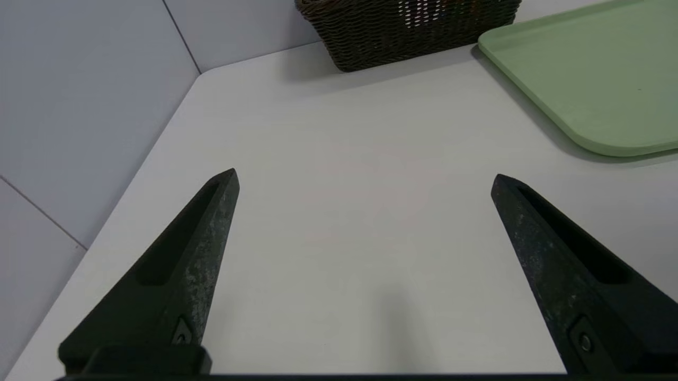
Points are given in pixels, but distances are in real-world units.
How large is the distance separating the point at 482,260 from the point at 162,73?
50.3 centimetres

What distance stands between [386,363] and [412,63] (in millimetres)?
374

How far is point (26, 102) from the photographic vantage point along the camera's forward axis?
0.29 meters

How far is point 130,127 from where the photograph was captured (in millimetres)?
411

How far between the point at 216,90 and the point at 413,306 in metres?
0.46

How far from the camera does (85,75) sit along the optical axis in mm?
358

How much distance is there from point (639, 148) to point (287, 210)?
26.3cm

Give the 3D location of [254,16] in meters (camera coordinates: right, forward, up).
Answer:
(-0.138, 0.558, 0.290)

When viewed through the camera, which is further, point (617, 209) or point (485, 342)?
point (617, 209)

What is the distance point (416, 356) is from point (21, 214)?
0.31 meters

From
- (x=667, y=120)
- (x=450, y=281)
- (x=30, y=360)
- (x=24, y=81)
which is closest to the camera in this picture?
(x=450, y=281)

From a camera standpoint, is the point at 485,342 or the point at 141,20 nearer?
the point at 485,342

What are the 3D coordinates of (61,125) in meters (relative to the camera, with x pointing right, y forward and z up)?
(-0.261, 0.319, 0.064)

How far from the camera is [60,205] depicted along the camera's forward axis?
0.30 m

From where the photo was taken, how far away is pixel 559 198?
23.3cm

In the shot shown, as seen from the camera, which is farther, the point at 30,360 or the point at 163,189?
the point at 163,189

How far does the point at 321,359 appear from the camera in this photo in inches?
7.48

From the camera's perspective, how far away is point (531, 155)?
0.27 metres

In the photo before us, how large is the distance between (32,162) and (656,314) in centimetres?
39.2

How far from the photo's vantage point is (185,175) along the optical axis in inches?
14.39

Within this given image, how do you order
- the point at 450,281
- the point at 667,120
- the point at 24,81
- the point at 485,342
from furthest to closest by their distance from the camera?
the point at 24,81 > the point at 667,120 > the point at 450,281 > the point at 485,342

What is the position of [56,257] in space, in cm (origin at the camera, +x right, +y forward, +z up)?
(-24.1, 28.8, -5.5)

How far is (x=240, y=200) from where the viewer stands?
31.2cm
